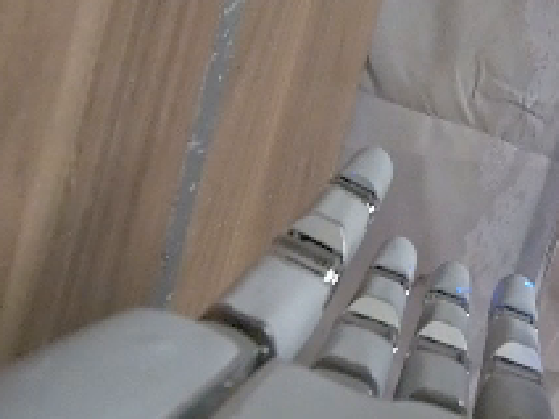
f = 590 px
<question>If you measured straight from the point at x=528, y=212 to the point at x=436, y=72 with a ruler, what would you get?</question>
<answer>13.5 cm</answer>
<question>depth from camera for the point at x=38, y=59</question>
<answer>17.7 cm</answer>
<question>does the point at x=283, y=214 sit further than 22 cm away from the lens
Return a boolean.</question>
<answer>true</answer>
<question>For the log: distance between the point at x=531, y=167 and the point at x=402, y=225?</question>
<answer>11.9 cm</answer>
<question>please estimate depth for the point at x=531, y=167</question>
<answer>46.0 cm</answer>
